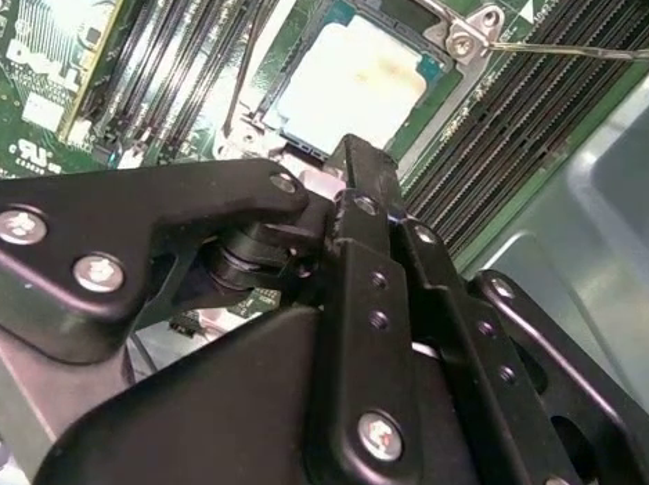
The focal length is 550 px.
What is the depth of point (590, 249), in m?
0.19
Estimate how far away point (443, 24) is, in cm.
19.1
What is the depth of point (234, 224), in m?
0.10
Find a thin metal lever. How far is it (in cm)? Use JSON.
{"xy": [580, 51], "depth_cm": 19.3}
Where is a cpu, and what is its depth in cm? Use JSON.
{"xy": [352, 78], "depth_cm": 19.4}
